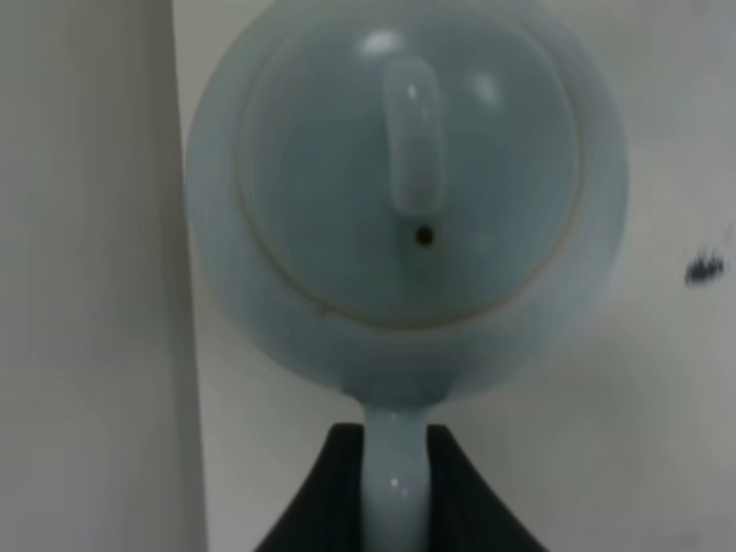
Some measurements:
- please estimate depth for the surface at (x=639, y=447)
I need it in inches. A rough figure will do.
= 8
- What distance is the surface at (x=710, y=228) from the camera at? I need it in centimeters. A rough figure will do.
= 19
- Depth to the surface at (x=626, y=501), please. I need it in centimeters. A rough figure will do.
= 21
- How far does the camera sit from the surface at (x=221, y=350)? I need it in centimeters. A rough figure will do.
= 30
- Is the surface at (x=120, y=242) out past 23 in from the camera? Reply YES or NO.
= NO.
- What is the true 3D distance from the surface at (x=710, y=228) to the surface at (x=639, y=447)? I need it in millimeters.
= 68
